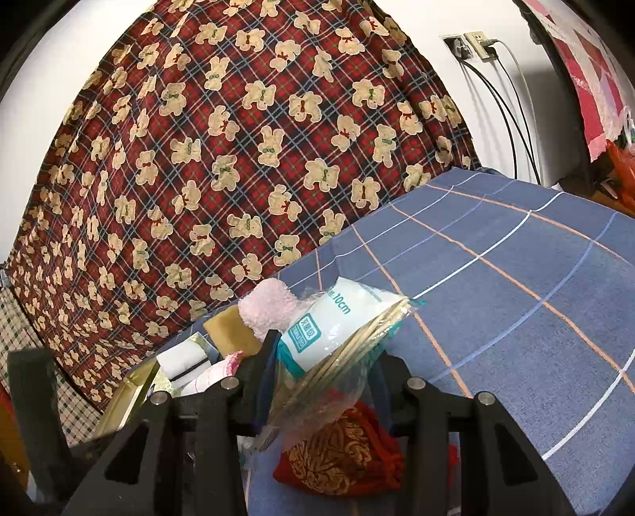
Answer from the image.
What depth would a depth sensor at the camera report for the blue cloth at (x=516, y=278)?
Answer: It's 0.156 m away.
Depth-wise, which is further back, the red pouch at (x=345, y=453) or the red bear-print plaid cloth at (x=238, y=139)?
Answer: It would be the red bear-print plaid cloth.
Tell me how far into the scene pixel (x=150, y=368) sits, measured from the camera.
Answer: 0.382 m or so.
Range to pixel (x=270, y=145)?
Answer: That's 0.413 m.
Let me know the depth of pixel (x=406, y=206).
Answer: Maybe 0.411 m.
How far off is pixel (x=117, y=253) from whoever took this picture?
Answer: Around 0.433 m.
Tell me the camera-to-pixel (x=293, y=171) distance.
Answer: 0.438 m or so.
